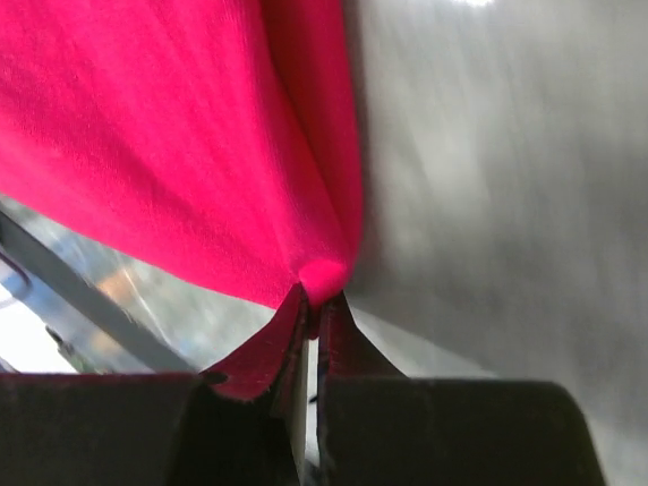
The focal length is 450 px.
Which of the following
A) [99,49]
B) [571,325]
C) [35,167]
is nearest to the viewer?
[571,325]

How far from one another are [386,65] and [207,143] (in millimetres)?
66

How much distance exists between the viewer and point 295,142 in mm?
107

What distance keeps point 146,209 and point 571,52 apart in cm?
14.3

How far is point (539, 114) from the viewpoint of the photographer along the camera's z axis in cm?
7.6

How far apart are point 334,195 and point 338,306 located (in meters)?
0.030

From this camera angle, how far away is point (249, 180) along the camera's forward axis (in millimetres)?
130

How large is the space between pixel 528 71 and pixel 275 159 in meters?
0.058

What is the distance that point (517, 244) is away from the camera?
9.6 centimetres

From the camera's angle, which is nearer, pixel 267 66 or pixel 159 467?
pixel 159 467

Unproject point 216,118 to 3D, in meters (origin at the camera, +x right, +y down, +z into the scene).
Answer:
(-0.029, -0.034, 0.123)

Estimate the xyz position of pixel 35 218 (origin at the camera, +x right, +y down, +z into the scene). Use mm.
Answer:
(-233, -20, 361)

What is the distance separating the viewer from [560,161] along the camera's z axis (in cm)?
7.9

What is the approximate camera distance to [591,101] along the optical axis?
0.069 m

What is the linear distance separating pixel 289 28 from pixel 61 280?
45.4cm

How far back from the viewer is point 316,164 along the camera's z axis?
11.1 centimetres

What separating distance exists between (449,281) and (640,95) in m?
0.063

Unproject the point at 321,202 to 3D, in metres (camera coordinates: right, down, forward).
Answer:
(-0.001, -0.010, 0.114)

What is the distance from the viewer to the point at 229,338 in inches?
10.29

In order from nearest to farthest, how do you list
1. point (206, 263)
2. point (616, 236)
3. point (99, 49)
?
1. point (616, 236)
2. point (99, 49)
3. point (206, 263)

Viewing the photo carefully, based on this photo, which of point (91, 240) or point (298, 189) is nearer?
point (298, 189)

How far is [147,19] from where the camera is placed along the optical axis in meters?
0.114

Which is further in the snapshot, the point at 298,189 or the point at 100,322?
the point at 100,322
